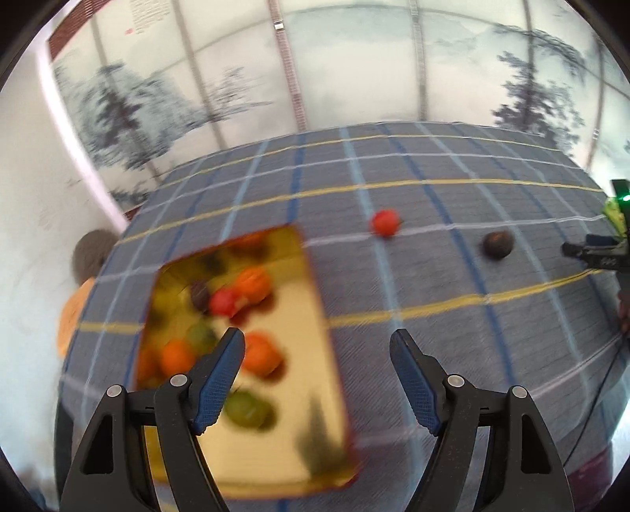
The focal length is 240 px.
<question>distance from the dark wrinkled fruit at (497, 242) to the red tomato at (386, 221)? Use a full sentence.</question>
<answer>Between the dark wrinkled fruit at (497, 242) and the red tomato at (386, 221), the distance is 0.136 meters.</answer>
<question>Set the gripper width for the red tomato at (386, 221): how wide is it? Use a full sentence.</question>
<answer>Measured across, the red tomato at (386, 221) comes to 0.034 meters.</answer>
<question>What's the depth to the dark wrinkled fruit at (497, 242)? Use a full sentence.</question>
<answer>The dark wrinkled fruit at (497, 242) lies at roughly 0.215 meters from the camera.</answer>
